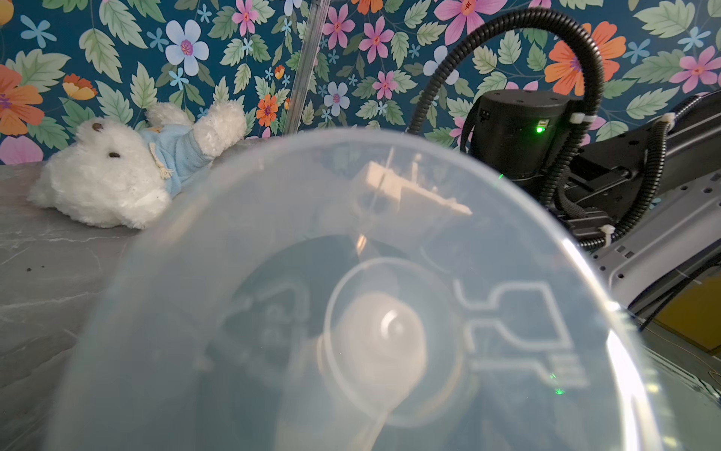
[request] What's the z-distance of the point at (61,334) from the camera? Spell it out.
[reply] twenty-three centimetres
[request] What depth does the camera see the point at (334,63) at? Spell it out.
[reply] seventy-one centimetres
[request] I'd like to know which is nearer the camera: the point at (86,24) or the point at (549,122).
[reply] the point at (549,122)
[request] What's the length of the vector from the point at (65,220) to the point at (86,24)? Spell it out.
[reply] twenty-seven centimetres
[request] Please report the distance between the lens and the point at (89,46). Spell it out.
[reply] thirty-seven centimetres
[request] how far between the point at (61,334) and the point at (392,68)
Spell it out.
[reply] seventy-five centimetres
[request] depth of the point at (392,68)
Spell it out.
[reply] sixty-six centimetres
